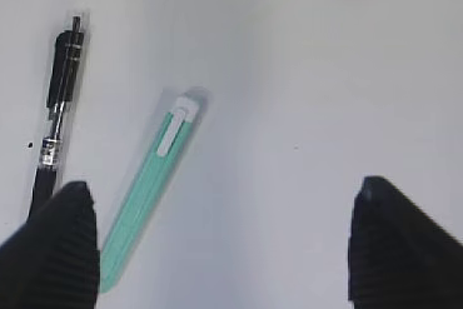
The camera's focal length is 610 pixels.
In this picture, the black pen at (70, 39) is left of the gripper or right? Format: JSON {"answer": "left"}
In the direction the fingers point, how far is the black pen at (70, 39) ahead of the jaws? Report lengths in inches. Format: JSON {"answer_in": 9.5}
